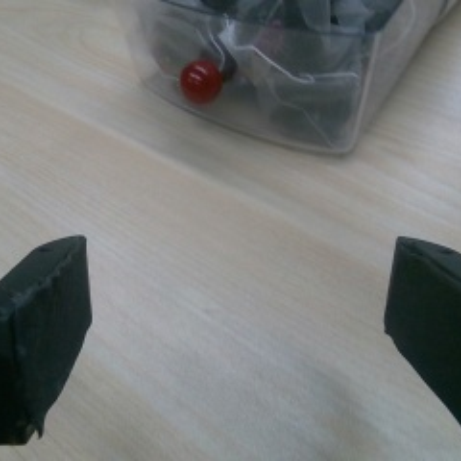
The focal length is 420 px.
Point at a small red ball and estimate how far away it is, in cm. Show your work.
Position in the image: (200, 75)
Edge pixels: (201, 60), (201, 102)
Apparent span = 102 - 60 = 42 px
Real span ≈ 1.6 cm
Depth = focal length · real span / apparent span = 420 · 1.6 / 42 = 16.0 cm
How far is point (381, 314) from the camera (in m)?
0.138
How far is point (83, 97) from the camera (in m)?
0.222
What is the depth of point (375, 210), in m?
0.165
